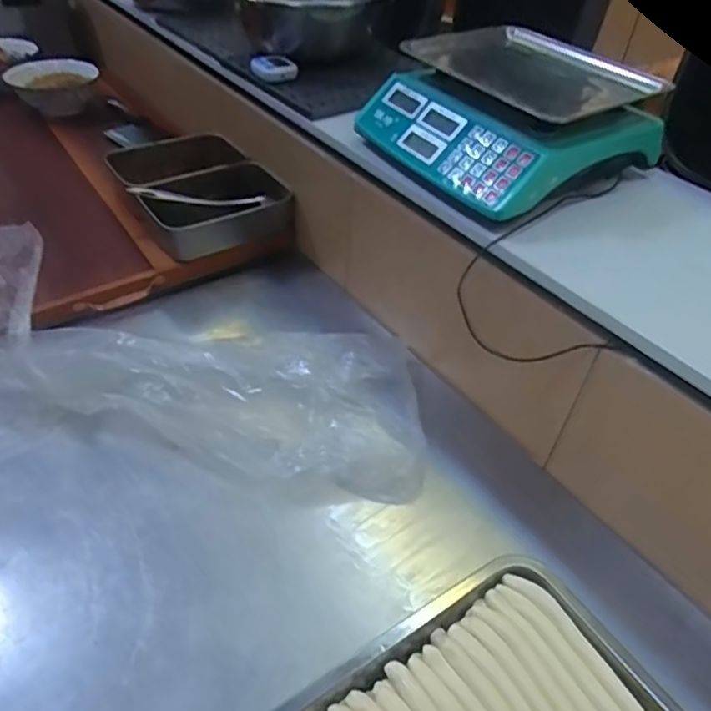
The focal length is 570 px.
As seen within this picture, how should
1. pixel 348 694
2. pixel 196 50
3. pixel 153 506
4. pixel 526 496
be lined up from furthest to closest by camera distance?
1. pixel 196 50
2. pixel 526 496
3. pixel 153 506
4. pixel 348 694

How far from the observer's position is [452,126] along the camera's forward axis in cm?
66.9

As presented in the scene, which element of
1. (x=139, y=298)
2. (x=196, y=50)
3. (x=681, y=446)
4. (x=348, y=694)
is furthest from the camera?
(x=196, y=50)

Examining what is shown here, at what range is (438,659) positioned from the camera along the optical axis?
0.48 meters

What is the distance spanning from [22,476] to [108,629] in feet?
0.69

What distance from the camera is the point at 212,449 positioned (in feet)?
2.16

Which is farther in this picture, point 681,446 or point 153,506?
point 153,506

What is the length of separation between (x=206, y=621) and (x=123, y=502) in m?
0.17

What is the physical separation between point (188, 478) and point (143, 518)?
0.201ft

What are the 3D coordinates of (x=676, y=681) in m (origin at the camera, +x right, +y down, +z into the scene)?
(0.306, 0.311, 0.545)

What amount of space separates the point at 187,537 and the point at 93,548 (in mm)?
92

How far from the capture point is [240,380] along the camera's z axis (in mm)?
664

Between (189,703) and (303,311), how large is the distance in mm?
620

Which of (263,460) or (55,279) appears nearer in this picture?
(263,460)

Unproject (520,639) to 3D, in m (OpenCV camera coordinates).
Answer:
(0.142, 0.245, 0.492)

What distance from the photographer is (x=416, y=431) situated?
699 millimetres

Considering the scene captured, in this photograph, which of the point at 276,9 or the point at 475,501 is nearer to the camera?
the point at 475,501

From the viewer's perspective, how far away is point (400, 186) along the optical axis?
2.400ft

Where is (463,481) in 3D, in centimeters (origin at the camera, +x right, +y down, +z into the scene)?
(12.7, 14.7, 67.0)

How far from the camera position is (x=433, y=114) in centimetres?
69.2

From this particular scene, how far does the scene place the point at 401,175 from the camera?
2.379 ft

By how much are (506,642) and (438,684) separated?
0.07 metres

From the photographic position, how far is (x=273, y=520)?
1.992 feet
